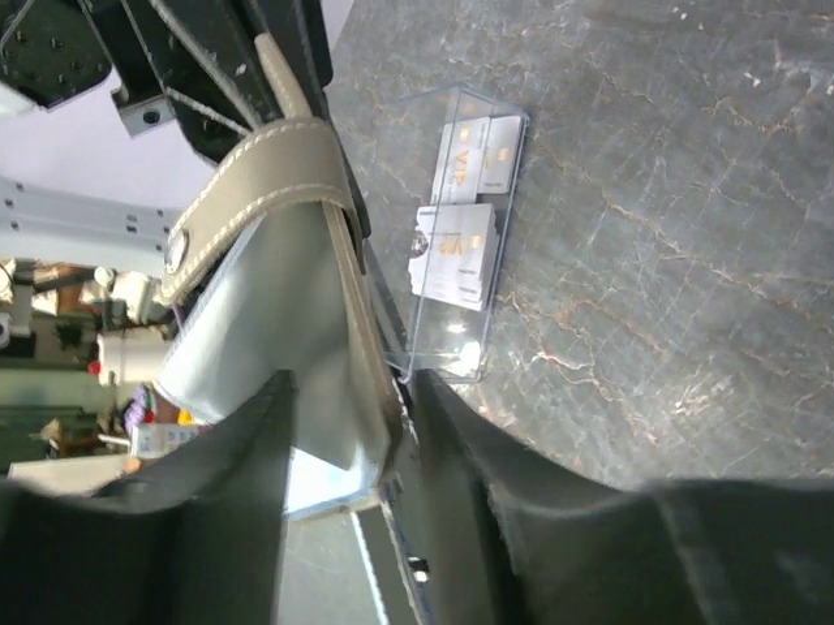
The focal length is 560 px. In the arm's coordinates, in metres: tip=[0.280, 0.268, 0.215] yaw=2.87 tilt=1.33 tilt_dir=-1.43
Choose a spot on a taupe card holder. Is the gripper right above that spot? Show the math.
Taupe card holder: at (283, 315)
Going straight down, the gripper lands at: (741, 400)
Gap right in the picture ≈ 0.005 m (as if seen from straight overhead; perspective puts the point's pixel left of the landing spot)
Gap up in the picture ≈ 0.014 m
Picture right, in the arm's axes = (cos(yaw), sin(yaw)) = (cos(2.87), sin(2.87)) = (-0.963, 0.268)
Picture up, in the arm's axes = (-sin(yaw), cos(yaw)) = (-0.268, -0.963)
Move = gap right × picture right + gap up × picture up = 0.005 × (-0.963, 0.268) + 0.014 × (-0.268, -0.963) = (-0.009, -0.012) m
Target = tip + move = (0.280, 0.268) + (-0.009, -0.012) = (0.271, 0.256) m
Distance to move = √((-0.009)² + (-0.012)²) = 0.015 m
Lined up (within 0.02 m)? 0.015 < 0.02, so yes
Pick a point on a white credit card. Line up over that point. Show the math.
White credit card: at (506, 126)
Going straight down, the gripper lands at: (741, 400)
Gap right in the picture ≈ -0.123 m
Gap up in the picture ≈ 0.195 m
Picture right, in the arm's axes = (cos(yaw), sin(yaw)) = (cos(2.87), sin(2.87)) = (-0.963, 0.268)
Picture up, in the arm's axes = (-sin(yaw), cos(yaw)) = (-0.268, -0.963)
Move = gap right × picture right + gap up × picture up = -0.123 × (-0.963, 0.268) + 0.195 × (-0.268, -0.963) = (0.066, -0.221) m
Target = tip + move = (0.280, 0.268) + (0.066, -0.221) = (0.346, 0.047) m
Distance to move = √(0.066² + (-0.221)²) = 0.231 m
Lined up before the move (within 0.02 m)? 0.231 ≥ 0.02, so no
